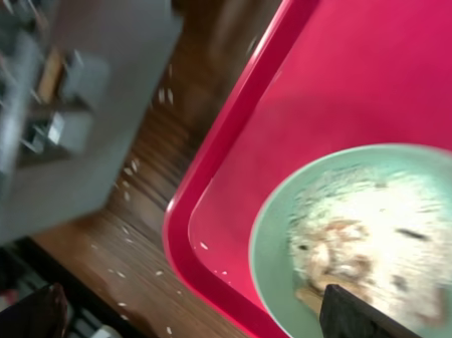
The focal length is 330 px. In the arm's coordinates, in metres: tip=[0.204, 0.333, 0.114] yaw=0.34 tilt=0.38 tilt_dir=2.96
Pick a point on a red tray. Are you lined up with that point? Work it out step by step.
Red tray: pixel (393, 71)
Spot straight below the gripper: (259, 188)
Error right in the picture ≈ 0.068 m
Error up in the picture ≈ 0.072 m
Picture right, in the arm's axes = (cos(yaw), sin(yaw)) = (cos(0.34), sin(0.34)) = (0.943, 0.333)
Picture up, in the arm's axes = (-sin(yaw), cos(yaw)) = (-0.333, 0.943)
Move = error right × picture right + error up × picture up = 0.068 × (0.943, 0.333) + 0.072 × (-0.333, 0.943) = (0.040, 0.091) m
Target = tip + move = (0.204, 0.333) + (0.040, 0.091) = (0.244, 0.424) m
Length of the move = √(0.040² + 0.091²) = 0.099 m
Lined up (within 0.02 m)? 0.099 ≥ 0.02, so no
